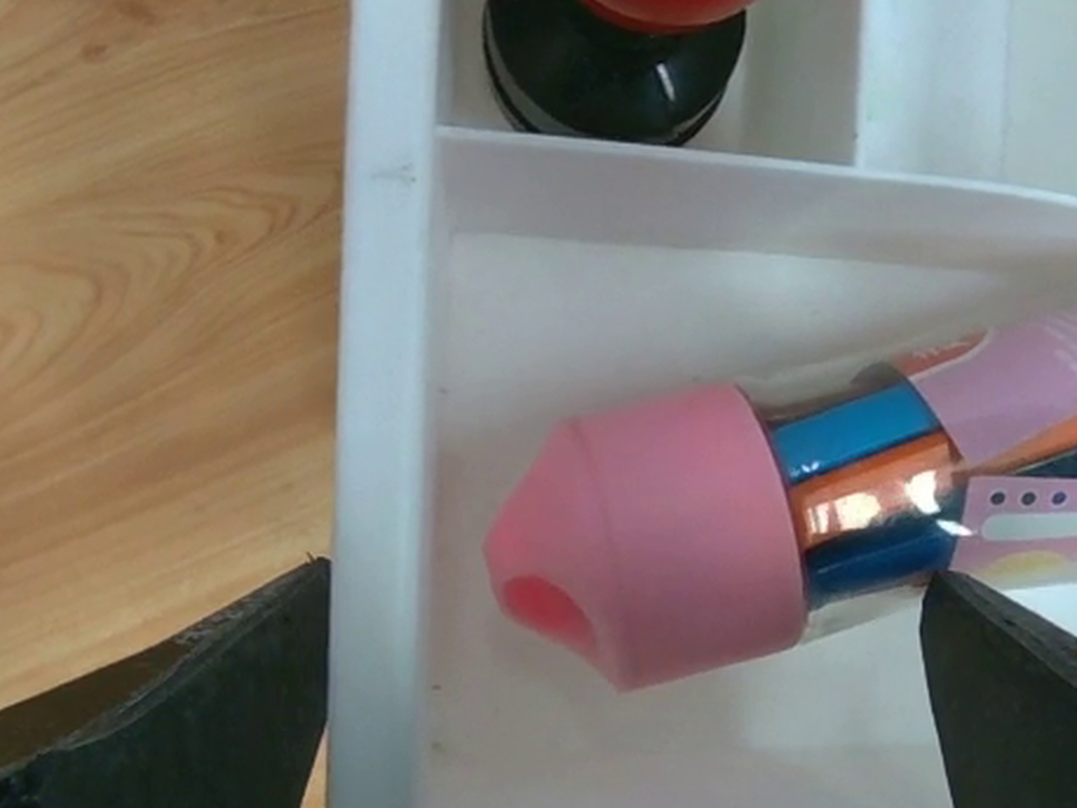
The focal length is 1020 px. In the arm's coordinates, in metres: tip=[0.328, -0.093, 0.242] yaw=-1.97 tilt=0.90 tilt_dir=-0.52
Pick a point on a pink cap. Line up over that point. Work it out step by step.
Pink cap: pixel (639, 546)
Going straight down, the gripper lands at: (631, 586)
Gap right in the image ≈ -0.002 m
Gap up in the image ≈ 0.008 m
Image right, in the arm's axes = (cos(yaw), sin(yaw)) = (cos(-1.97), sin(-1.97)) = (-0.389, -0.921)
Image up, in the arm's axes = (-sin(yaw), cos(yaw)) = (0.921, -0.389)
Move = gap right × image right + gap up × image up = -0.002 × (-0.389, -0.921) + 0.008 × (0.921, -0.389) = (0.008, -0.001) m
New position = tip + move = (0.328, -0.093) + (0.008, -0.001) = (0.336, -0.094) m
Distance to move = √(0.008² + (-0.001)²) = 0.008 m
Lined up before moving (within 0.02 m)? 0.008 < 0.02, so yes
